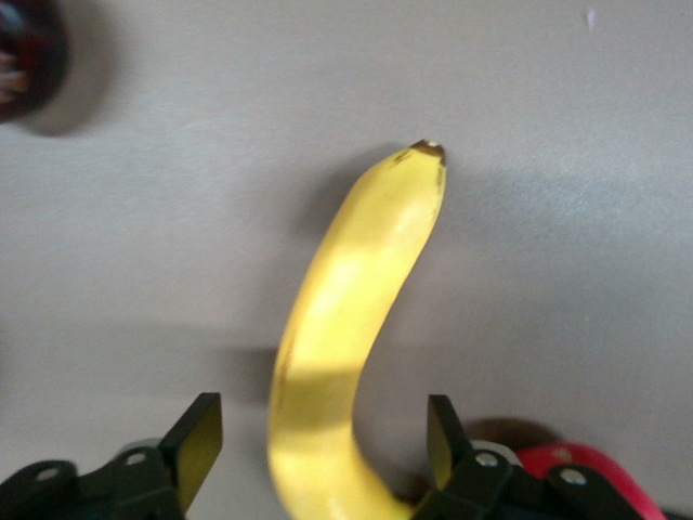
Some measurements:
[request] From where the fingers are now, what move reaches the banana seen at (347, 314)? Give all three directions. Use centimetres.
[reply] Roughly 0.9 centimetres to the right, 4.4 centimetres up and 0.2 centimetres back.
